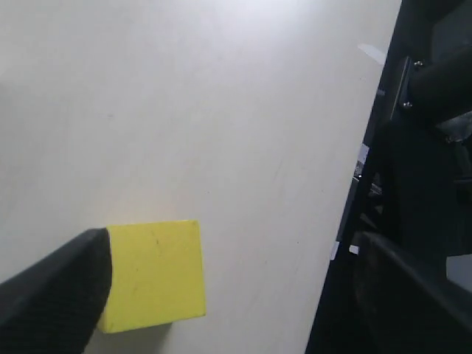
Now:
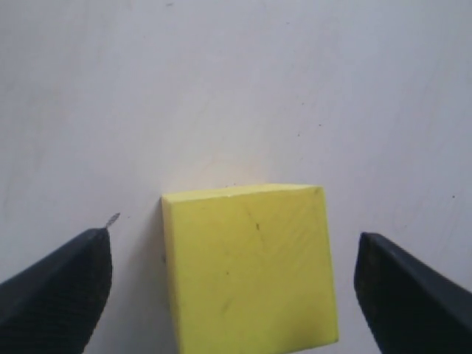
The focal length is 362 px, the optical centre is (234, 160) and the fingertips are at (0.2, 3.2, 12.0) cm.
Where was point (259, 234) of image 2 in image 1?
[158, 246]
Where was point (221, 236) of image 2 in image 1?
[135, 247]
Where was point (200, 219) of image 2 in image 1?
[123, 236]
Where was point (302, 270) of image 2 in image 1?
[183, 268]
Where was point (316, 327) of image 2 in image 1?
[191, 305]
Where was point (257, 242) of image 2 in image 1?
[157, 251]
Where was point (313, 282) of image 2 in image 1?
[190, 276]
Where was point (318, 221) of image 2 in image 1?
[195, 240]
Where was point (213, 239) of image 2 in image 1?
[130, 248]
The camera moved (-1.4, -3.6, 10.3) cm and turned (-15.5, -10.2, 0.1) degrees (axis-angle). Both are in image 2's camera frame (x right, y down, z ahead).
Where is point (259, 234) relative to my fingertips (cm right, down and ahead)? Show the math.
Same point in image 1: (158, 246)
Lens distortion: small
Corrected for the turn = (158, 246) rotated by (15.5, 10.2, -0.1) degrees = (225, 146)
Parallax in y = 146 - 234 = -88 px
Pixels from centre = 146 - 160 = -14 px
Depth = (focal length × move down - pixels from centre × move ahead) / parallax = (362 × (-3.6) - (-14) × 10.3) / (-88) = (-1303.2 - (-144.2)) / (-88) = -1159 / (-88) = 13.2 cm
Right of the camera = (x - centre x) × depth / focal length = (259 - 234) × 13.2 / 362 = 0.9 cm
Down from the camera = (y - centre y) × depth / focal length = (234 - 160) × 13.2 / 362 = 2.7 cm
Offset = (right, down, depth) - fingertips = (0.9, 2.7, 13.2) - (0.2, 3.2, 12.0) = (0.7, -0.5, 1.2) cm
Between the fingers? maybe
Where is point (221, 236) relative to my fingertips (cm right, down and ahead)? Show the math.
Same point in image 1: (135, 247)
Lens distortion: small
Corrected for the turn = (135, 247) rotated by (15.5, 10.2, -0.1) degrees = (204, 146)
Parallax in y = 146 - 236 = -90 px
Pixels from centre = 146 - 160 = -14 px
Depth = (focal length × move down - pixels from centre × move ahead) / parallax = (362 × (-3.6) - (-14) × 10.3) / (-90) = (-1303.2 - (-144.2)) / (-90) = -1159 / (-90) = 12.9 cm
Right of the camera = (x - centre x) × depth / focal length = (221 - 234) × 12.9 / 362 = -0.5 cm
Down from the camera = (y - centre y) × depth / focal length = (236 - 160) × 12.9 / 362 = 2.7 cm
Offset = (right, down, depth) - fingertips = (-0.5, 2.7, 12.9) - (0.2, 3.2, 12.0) = (-0.7, -0.5, 0.9) cm
Between the fingers? maybe
